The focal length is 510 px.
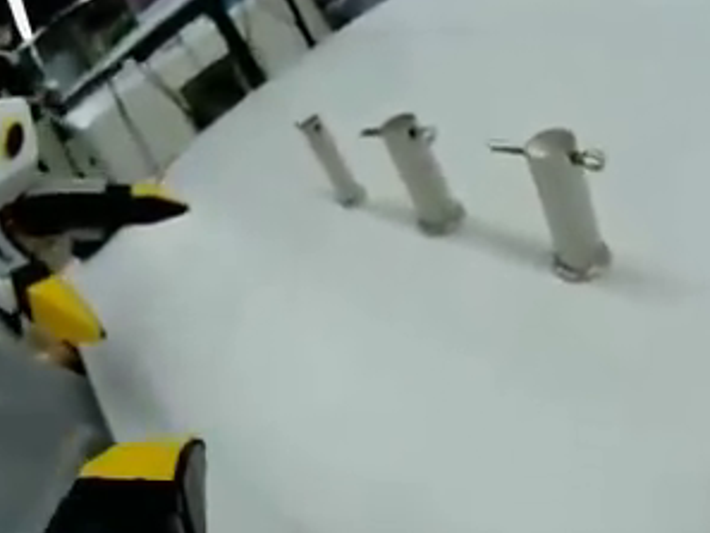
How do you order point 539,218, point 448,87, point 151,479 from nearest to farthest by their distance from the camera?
point 151,479, point 539,218, point 448,87

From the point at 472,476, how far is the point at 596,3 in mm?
451

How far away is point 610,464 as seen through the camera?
139mm

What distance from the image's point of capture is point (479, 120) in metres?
0.33

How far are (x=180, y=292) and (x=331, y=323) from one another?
0.516 ft

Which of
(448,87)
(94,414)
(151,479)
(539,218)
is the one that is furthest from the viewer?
(448,87)

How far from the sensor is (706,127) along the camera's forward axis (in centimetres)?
21.8

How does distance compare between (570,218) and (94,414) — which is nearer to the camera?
(570,218)

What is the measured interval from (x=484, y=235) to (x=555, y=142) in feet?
0.28

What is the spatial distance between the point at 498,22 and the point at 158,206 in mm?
375

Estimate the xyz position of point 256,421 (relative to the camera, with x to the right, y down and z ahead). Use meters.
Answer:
(-0.049, 0.074, 0.233)

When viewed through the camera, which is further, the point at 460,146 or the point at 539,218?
the point at 460,146

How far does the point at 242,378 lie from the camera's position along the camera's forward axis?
260 mm

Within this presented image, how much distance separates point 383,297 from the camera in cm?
25.1

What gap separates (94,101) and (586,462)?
225.9cm

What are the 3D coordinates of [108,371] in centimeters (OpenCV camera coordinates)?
(-18.4, 7.8, 33.6)

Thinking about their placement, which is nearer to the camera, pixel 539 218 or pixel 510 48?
pixel 539 218

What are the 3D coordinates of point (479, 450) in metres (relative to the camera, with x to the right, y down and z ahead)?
(0.041, 0.066, 0.168)

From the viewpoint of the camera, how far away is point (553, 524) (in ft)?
0.45

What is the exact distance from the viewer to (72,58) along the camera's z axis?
427.4cm

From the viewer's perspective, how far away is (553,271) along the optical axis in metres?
0.21

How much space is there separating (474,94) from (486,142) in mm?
78

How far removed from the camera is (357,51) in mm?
599
